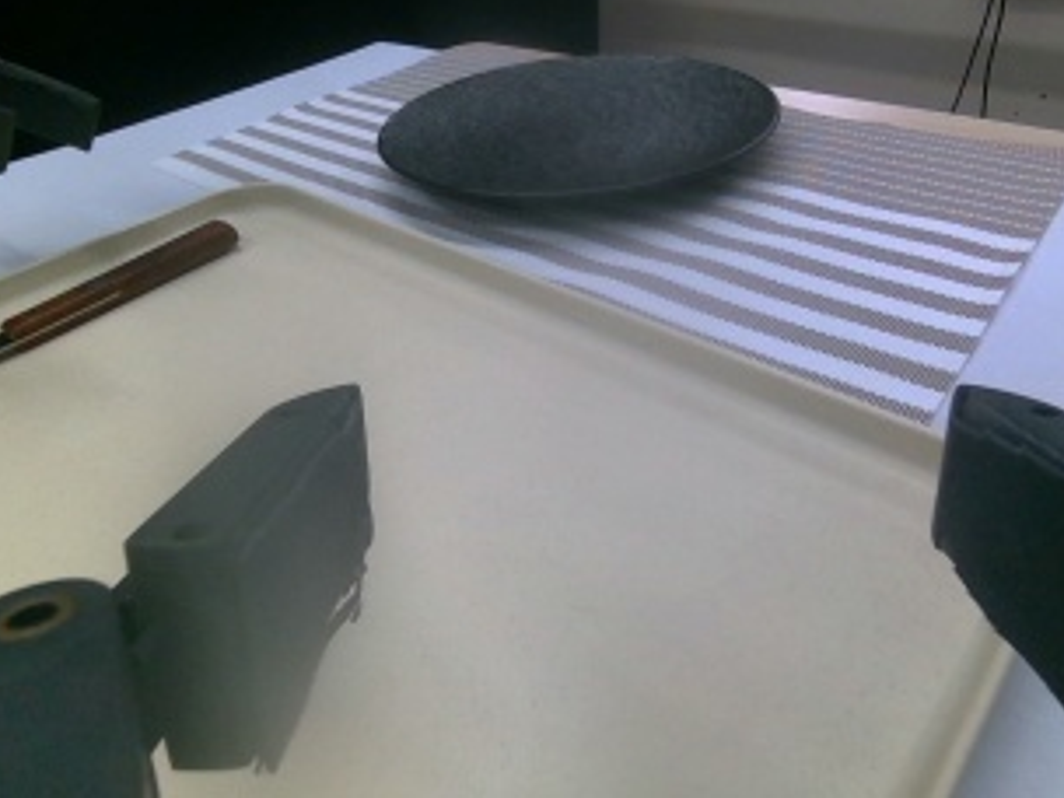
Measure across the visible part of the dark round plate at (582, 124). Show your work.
Real size ≈ 20.1 cm
Opposite edges: (379, 147), (779, 107)
Size in pixels = sqrt((779 - 379)^2 + (147 - 107)^2) = 402 px
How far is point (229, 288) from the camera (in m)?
0.317
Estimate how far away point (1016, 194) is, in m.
0.335
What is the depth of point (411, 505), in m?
0.210
